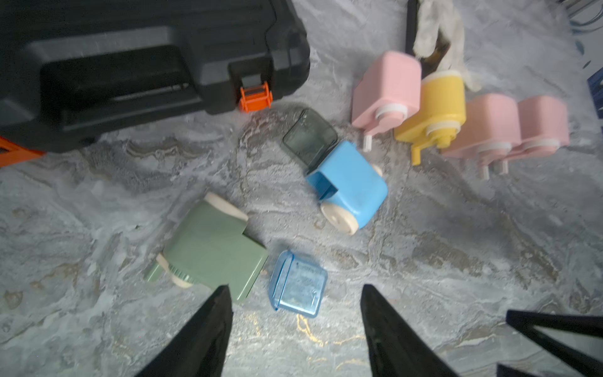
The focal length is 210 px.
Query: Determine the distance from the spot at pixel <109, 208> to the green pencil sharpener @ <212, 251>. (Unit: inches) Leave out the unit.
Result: 5.1
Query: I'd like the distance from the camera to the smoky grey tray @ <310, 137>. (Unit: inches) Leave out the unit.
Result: 11.2
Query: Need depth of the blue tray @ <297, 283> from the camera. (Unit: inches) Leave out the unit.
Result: 8.8
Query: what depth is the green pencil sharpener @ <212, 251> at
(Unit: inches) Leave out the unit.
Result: 7.2
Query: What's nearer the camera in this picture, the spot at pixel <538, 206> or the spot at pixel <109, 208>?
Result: spot at pixel <109, 208>
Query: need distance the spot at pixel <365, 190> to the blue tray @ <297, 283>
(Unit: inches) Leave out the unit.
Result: 4.6
